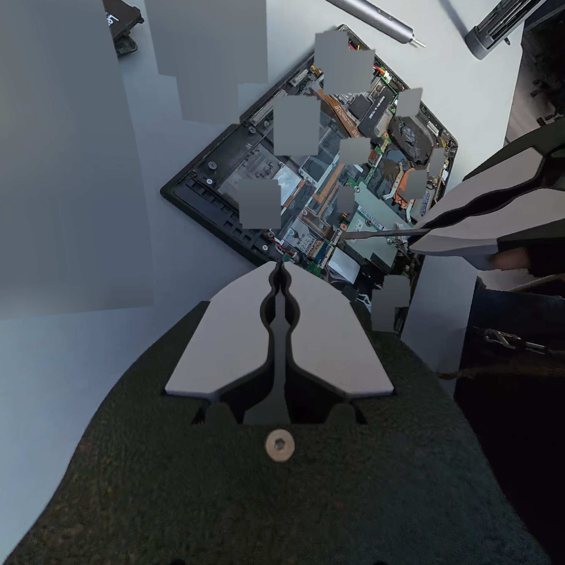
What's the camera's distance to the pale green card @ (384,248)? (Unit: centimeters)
Roughly 22.2 centimeters
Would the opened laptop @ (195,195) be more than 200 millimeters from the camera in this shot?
No
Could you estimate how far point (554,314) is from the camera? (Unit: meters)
Roughly 0.243 meters
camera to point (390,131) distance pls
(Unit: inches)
Roughly 10.6 inches
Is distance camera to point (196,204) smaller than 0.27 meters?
Yes
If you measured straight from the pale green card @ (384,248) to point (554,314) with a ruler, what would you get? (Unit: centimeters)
Roughly 19.6 centimeters
